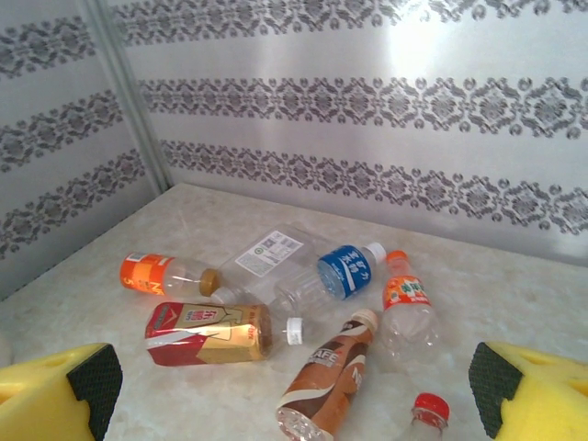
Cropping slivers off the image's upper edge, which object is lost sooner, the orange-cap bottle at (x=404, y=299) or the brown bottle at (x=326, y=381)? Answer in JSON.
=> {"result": "the orange-cap bottle"}
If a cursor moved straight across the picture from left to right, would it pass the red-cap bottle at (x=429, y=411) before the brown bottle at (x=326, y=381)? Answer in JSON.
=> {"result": "no"}
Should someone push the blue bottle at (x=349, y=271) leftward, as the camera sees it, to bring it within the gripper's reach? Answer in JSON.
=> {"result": "yes"}
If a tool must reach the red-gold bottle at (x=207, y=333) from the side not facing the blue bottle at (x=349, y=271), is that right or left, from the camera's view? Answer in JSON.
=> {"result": "left"}
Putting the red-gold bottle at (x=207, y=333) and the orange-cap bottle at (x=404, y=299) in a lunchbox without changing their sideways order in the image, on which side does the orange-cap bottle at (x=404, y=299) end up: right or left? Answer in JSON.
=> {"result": "right"}
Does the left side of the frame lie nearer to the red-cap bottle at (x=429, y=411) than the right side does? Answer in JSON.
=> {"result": "no"}
